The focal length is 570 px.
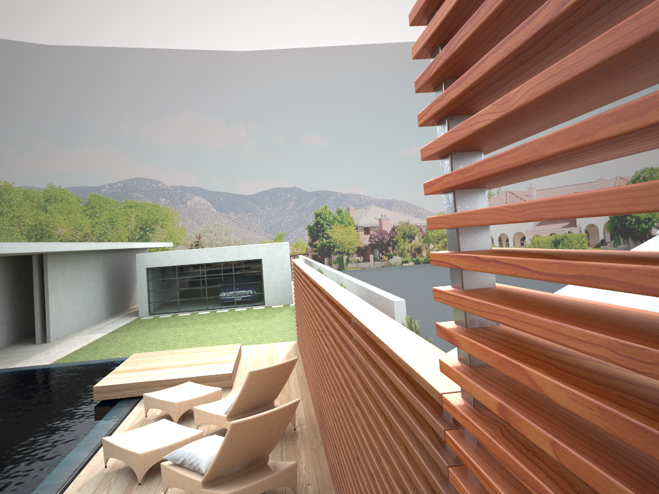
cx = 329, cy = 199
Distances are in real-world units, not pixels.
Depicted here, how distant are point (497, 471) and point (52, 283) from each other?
2091 centimetres

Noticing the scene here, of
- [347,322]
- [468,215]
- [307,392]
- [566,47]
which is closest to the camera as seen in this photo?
[566,47]

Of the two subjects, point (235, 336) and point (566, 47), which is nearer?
point (566, 47)

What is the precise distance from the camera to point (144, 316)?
2507cm

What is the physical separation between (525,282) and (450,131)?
33121mm

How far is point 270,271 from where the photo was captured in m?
25.8

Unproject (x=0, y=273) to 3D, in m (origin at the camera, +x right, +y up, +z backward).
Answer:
(-10.93, -2.47, -18.88)

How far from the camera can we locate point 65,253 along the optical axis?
2084 centimetres

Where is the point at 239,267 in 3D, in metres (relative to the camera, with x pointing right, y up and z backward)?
(-4.10, -3.08, -25.78)

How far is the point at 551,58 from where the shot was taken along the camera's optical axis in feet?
2.97

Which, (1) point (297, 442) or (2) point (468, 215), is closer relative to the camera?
(2) point (468, 215)

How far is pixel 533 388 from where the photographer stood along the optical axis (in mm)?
869

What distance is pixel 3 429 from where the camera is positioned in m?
7.35

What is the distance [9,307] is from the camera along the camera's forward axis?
19.3 metres

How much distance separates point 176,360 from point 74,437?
297 cm

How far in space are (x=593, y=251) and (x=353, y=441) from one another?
2.70 meters

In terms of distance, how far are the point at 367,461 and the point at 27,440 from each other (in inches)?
230

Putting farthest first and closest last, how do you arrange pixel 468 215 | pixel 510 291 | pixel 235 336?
pixel 235 336 > pixel 510 291 > pixel 468 215

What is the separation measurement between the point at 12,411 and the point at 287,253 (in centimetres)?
1790

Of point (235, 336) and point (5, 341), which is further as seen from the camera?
point (5, 341)

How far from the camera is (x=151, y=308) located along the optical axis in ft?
82.9

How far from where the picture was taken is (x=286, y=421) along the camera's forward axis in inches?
187

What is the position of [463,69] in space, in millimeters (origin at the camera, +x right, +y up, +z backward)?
(292, 283, -1238)
